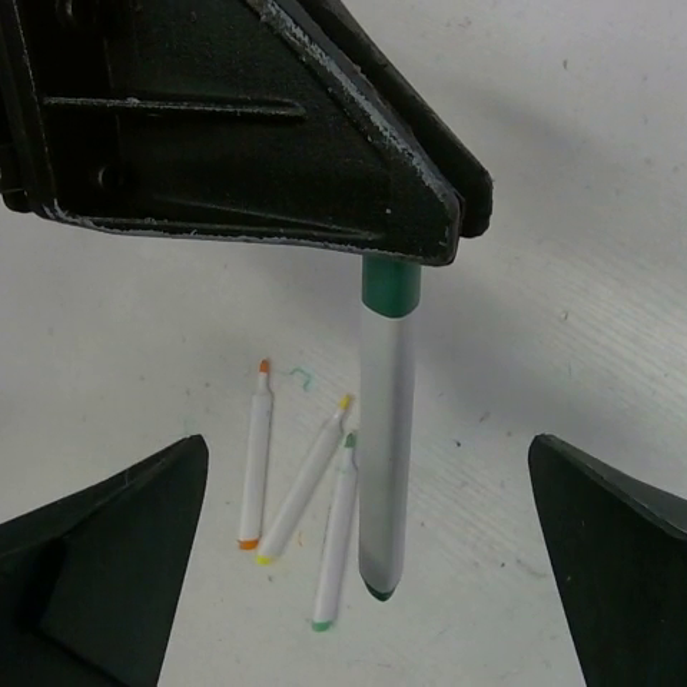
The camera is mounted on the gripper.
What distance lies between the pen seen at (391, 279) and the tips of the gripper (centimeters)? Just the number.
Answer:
4
